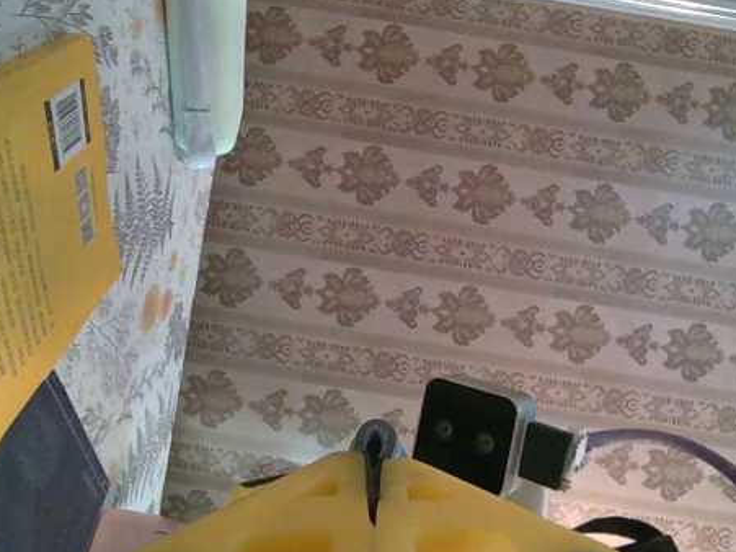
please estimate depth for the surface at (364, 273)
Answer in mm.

731

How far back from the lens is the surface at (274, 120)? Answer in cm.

72.3

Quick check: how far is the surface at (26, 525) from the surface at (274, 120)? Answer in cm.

50.0

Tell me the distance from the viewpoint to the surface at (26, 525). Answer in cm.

34.1

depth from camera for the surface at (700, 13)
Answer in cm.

71.1

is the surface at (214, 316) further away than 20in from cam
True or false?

true

